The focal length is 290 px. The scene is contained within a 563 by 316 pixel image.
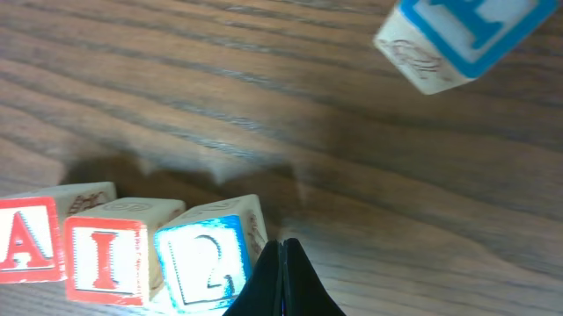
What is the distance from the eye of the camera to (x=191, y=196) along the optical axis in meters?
0.121

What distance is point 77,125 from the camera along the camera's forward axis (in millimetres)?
125

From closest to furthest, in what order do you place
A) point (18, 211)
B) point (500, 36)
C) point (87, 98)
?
point (500, 36) < point (18, 211) < point (87, 98)

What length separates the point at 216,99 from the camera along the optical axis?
117 millimetres

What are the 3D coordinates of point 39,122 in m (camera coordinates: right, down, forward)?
(-0.108, -0.015, 0.127)

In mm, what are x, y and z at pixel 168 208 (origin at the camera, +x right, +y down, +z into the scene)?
(-42, 20, 109)

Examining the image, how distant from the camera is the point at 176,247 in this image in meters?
0.090

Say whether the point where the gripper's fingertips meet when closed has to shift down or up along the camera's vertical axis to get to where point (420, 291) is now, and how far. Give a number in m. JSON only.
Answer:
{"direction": "down", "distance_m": 0.019}

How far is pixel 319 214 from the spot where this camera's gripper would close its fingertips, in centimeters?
2.9

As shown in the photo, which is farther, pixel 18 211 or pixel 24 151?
pixel 24 151

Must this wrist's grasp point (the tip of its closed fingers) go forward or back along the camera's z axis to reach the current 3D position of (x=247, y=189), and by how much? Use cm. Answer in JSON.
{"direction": "forward", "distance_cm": 2.3}

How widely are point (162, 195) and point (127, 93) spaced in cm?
4.6

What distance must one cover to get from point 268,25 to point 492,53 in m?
0.075

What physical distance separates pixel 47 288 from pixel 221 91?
12.5 cm

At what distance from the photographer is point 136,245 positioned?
93mm

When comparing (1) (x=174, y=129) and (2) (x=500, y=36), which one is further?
(1) (x=174, y=129)

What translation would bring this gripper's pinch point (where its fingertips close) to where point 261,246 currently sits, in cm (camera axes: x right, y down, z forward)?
(-0.6, -0.2, 1.1)

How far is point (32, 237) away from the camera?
9.7 centimetres

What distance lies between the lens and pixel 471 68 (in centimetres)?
7.7

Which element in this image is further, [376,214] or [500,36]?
[376,214]

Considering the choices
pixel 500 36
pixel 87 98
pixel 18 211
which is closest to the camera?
pixel 500 36

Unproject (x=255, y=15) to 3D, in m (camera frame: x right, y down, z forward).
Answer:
(-0.009, -0.056, 0.113)

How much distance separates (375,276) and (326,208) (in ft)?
0.111

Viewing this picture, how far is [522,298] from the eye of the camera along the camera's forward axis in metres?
0.109

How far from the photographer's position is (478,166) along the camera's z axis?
0.107 metres

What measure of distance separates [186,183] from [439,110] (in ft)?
0.343

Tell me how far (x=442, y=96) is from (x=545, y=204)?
0.056 m
